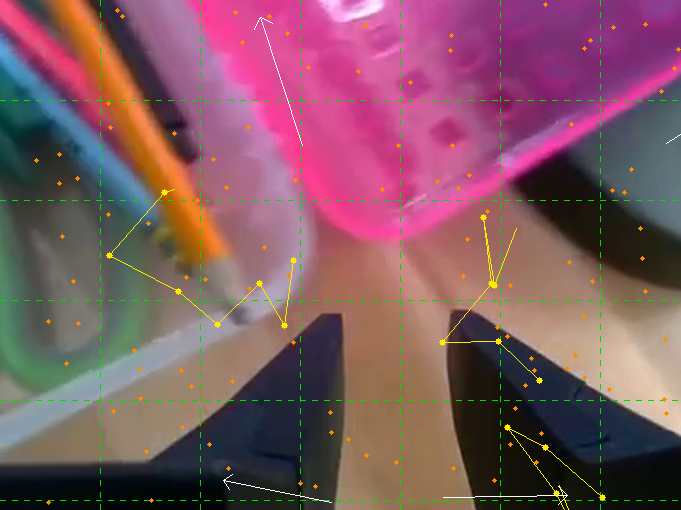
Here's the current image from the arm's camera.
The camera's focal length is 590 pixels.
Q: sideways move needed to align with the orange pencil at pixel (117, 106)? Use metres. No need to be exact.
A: For the orange pencil at pixel (117, 106): 0.06 m to the left.
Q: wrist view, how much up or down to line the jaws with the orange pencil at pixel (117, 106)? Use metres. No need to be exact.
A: A correction of 0.04 m up.
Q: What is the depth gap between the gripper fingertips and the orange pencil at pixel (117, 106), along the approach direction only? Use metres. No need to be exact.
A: I'd say 0.05 m.
